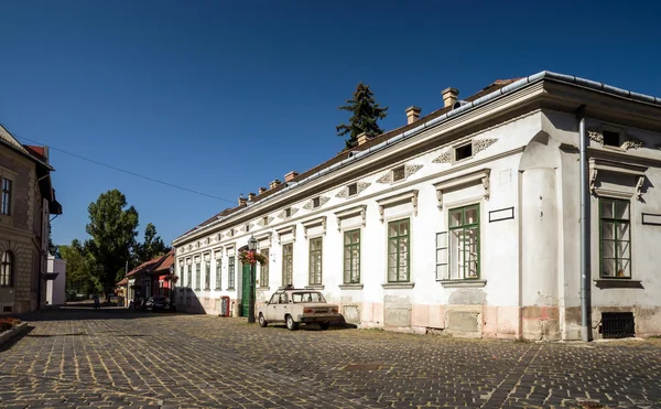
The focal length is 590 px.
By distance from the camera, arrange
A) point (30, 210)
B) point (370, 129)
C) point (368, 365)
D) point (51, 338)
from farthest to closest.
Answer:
1. point (370, 129)
2. point (30, 210)
3. point (51, 338)
4. point (368, 365)

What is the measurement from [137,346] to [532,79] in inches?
426

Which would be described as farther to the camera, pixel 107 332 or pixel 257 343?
pixel 107 332

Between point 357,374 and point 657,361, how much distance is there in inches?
202

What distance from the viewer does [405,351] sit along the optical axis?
12070mm

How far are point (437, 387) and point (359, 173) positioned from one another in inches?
508

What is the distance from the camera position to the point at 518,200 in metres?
13.5

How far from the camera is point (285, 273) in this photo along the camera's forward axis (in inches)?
1023

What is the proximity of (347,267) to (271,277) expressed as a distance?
7283mm

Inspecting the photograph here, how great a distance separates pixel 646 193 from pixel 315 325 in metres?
11.6

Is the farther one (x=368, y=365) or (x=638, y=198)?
(x=638, y=198)

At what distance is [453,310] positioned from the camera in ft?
49.6

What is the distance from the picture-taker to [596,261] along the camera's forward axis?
13531 mm

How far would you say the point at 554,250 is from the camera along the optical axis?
1316 cm

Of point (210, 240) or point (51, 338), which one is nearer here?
point (51, 338)

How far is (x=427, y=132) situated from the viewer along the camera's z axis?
16.3 metres

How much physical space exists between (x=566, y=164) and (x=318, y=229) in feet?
37.5

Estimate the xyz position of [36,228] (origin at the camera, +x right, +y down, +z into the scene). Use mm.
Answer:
(-18781, 1550, 37719)

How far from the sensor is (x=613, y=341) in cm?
1295

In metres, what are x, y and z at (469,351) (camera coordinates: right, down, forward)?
(2.76, 2.90, 11.66)

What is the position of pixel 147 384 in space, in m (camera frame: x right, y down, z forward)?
(-2.58, 2.53, 8.30)

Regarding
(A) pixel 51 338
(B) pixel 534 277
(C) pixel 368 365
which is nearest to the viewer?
(C) pixel 368 365

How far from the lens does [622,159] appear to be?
14094 mm
